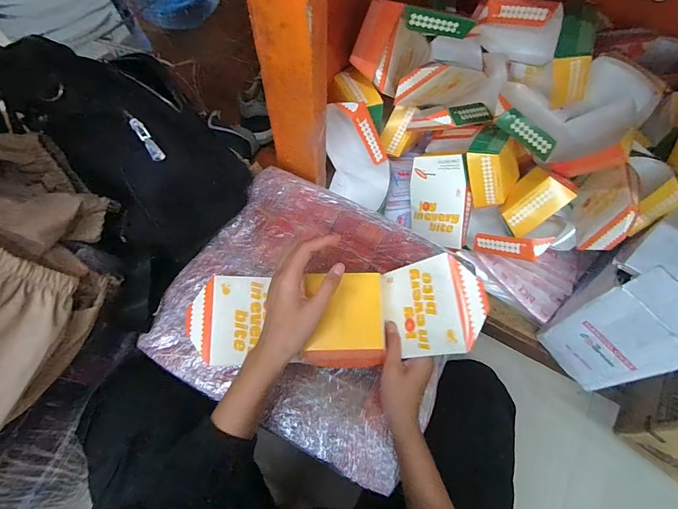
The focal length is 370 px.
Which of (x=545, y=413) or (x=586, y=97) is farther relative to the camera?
(x=545, y=413)

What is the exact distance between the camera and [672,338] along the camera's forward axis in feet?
1.582

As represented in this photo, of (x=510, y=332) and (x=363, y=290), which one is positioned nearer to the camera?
(x=363, y=290)

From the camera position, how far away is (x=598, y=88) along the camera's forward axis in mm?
597

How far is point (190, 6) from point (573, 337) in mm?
1190

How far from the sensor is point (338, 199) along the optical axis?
58.2 centimetres

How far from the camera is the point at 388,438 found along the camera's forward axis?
458 mm

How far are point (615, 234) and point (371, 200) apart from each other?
15.53 inches

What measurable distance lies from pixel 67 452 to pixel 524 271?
30.40 inches

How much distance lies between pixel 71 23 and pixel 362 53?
729 millimetres

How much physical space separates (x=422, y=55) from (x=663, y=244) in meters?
0.476

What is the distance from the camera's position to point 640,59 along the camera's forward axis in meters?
0.724

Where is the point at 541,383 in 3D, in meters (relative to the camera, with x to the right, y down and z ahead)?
(0.465, 0.295, 0.855)

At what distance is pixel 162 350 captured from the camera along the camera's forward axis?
491 mm

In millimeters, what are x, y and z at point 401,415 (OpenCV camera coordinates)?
(70, 179, 418)

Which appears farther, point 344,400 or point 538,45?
point 538,45

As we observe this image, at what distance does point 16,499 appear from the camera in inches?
17.43

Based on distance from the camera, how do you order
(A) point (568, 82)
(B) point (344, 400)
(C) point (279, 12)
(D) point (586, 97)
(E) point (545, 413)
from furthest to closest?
1. (E) point (545, 413)
2. (D) point (586, 97)
3. (A) point (568, 82)
4. (B) point (344, 400)
5. (C) point (279, 12)

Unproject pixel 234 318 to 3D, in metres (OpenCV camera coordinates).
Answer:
(-0.128, 0.078, 0.461)

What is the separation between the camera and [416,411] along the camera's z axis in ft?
1.396

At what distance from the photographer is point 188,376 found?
0.481 m

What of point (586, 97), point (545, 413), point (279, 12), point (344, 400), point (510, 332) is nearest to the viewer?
point (279, 12)

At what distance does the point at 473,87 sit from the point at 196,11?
835 millimetres
